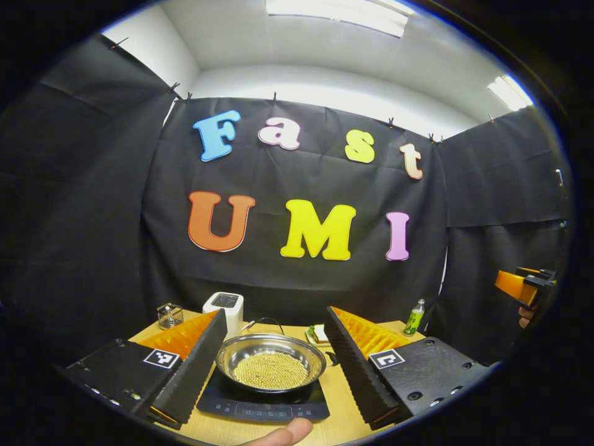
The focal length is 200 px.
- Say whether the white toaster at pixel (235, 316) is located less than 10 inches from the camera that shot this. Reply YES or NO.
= NO
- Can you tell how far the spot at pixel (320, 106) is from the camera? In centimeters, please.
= 108.4
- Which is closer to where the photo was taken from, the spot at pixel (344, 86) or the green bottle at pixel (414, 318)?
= green bottle at pixel (414, 318)
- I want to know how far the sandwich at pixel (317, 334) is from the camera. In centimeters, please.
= 67.4
